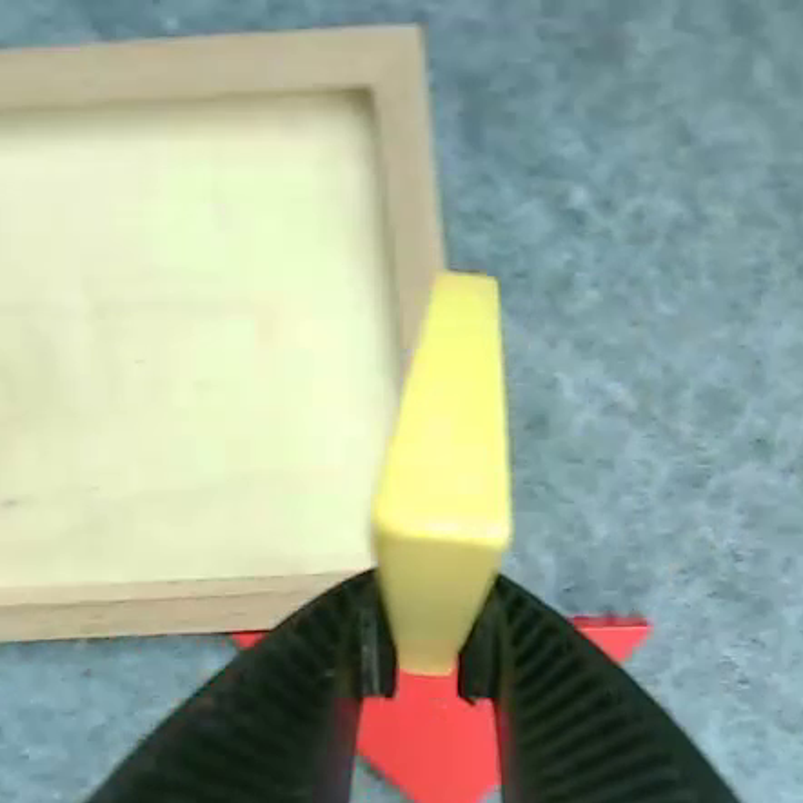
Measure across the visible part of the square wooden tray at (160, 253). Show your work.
Real span ≈ 12.3 cm
Edges: (144, 42), (173, 630)
Apparent span = √((173 − 144)² + (630 − 42)²) = 589 px
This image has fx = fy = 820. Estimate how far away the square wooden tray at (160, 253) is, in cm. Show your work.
Depth = focal length × real span / apparent span = 820 × 12.3 / 589 = 17.1 cm
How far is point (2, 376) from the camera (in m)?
0.173
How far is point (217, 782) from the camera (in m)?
0.083
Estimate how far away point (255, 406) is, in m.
0.176
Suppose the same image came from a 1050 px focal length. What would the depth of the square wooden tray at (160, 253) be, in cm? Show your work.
Depth = focal length × real span / apparent span = 1050 × 12.3 / 589 = 21.9 cm
